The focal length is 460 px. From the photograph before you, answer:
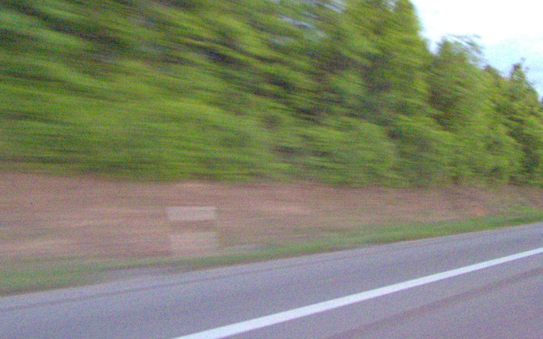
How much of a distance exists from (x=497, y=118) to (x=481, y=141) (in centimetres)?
673

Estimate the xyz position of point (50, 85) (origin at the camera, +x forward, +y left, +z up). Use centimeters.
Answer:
(1281, 603, 221)

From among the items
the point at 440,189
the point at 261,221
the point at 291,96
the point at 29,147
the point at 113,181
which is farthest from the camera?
the point at 440,189

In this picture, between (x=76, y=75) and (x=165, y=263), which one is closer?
(x=165, y=263)

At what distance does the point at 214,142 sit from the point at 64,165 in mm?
4592

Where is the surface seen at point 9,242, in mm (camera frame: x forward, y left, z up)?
(9400, 5296, -1435)

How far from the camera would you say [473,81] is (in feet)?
94.3

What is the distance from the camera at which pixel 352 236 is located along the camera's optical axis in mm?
13712

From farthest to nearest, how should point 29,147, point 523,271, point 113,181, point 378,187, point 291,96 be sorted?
point 378,187, point 291,96, point 113,181, point 29,147, point 523,271

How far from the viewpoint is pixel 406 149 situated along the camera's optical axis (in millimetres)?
22069

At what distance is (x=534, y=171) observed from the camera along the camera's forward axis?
115 feet

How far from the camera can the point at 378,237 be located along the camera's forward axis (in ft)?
42.2

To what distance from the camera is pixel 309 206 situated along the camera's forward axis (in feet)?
54.6

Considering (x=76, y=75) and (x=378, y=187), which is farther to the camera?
(x=378, y=187)

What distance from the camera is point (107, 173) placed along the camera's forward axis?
12.8 m

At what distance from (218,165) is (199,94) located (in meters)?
2.92

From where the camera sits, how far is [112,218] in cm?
1153

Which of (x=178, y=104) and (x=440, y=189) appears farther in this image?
(x=440, y=189)

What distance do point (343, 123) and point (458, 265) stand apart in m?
12.4

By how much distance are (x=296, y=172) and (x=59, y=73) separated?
9.33m

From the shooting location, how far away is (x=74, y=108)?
12.9 m

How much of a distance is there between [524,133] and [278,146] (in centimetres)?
2480

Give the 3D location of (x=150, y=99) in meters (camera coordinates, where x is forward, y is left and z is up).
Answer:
(14.14, 3.66, 2.03)
